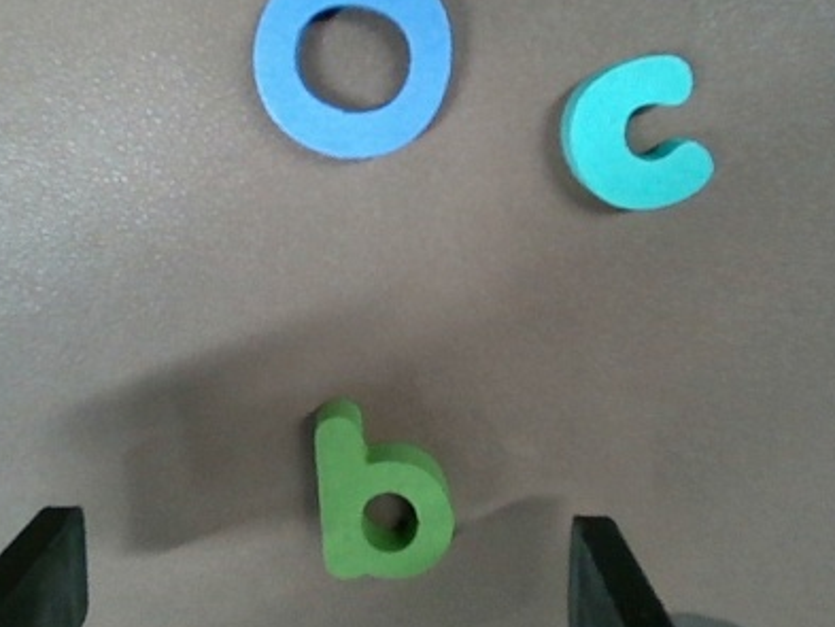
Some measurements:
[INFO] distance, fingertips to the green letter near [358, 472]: 1.0 in.
